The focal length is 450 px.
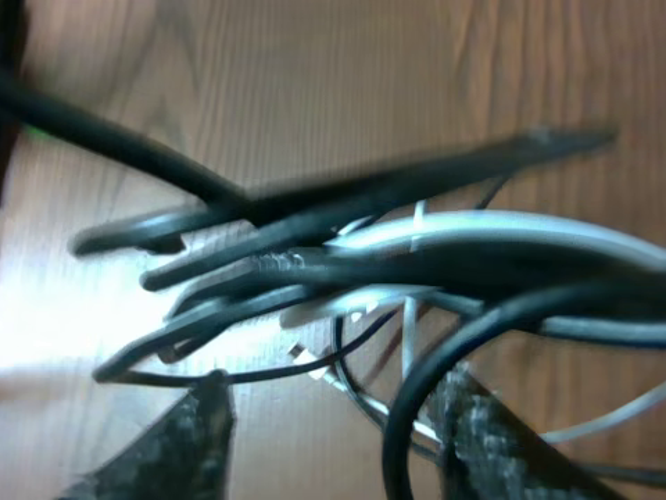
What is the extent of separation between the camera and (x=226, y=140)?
12.33 inches

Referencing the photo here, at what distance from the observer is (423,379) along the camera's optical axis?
8.3cm

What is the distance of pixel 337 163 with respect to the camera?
285 mm

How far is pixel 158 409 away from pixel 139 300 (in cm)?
7.5

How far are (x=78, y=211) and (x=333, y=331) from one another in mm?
227

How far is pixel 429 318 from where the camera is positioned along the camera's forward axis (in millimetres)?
251

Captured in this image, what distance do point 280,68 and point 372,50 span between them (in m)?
0.065

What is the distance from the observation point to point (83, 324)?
1.060 ft

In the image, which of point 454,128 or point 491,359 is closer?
point 491,359

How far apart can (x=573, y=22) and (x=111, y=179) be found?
12.84 inches

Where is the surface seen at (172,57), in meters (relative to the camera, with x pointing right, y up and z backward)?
(-0.124, 0.149, -0.342)

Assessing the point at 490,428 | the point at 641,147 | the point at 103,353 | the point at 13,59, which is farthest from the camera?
the point at 13,59

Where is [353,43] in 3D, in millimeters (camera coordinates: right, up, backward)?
(13, 136, -296)

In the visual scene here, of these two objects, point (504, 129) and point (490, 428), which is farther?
point (504, 129)

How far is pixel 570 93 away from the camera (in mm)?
250

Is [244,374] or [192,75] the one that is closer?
[244,374]

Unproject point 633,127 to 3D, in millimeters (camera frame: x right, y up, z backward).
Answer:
(157, 64, -238)

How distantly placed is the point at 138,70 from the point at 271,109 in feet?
0.424

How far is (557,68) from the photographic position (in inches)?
10.01

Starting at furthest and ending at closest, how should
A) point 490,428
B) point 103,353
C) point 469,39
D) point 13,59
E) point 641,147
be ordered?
point 13,59 > point 103,353 > point 469,39 > point 641,147 > point 490,428

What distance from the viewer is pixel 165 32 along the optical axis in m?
0.349

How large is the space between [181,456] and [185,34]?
1.158 feet

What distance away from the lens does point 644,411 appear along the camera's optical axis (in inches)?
8.46
